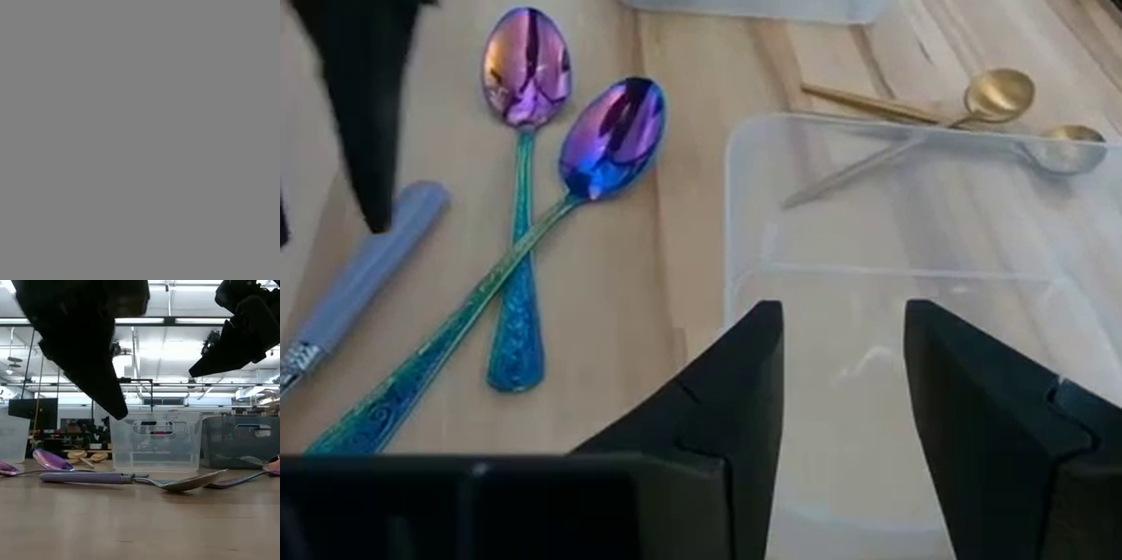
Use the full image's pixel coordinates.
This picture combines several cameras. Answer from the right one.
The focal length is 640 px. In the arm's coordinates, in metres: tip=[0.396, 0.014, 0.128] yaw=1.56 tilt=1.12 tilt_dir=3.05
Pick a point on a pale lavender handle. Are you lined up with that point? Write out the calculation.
Pale lavender handle: pixel (371, 278)
Going straight down, the gripper lands at: (752, 550)
Gap right in the picture ≈ -0.152 m
Gap up in the picture ≈ 0.084 m
Picture right, in the arm's axes = (cos(yaw), sin(yaw)) = (cos(1.56), sin(1.56)) = (0.011, 1.000)
Picture up, in the arm's axes = (-sin(yaw), cos(yaw)) = (-1.000, 0.011)
Move = gap right * picture right + gap up * picture up = -0.152 * (0.011, 1.000) + 0.084 * (-1.000, 0.011) = (-0.086, -0.151) m
Goal = tip + move = (0.396, 0.014) + (-0.086, -0.151) = (0.310, -0.137) m
Length of the move = sqrt((-0.086)^2 + (-0.151)^2) = 0.174 m
Lined up (within 0.02 m)? 0.174 >= 0.02, so no
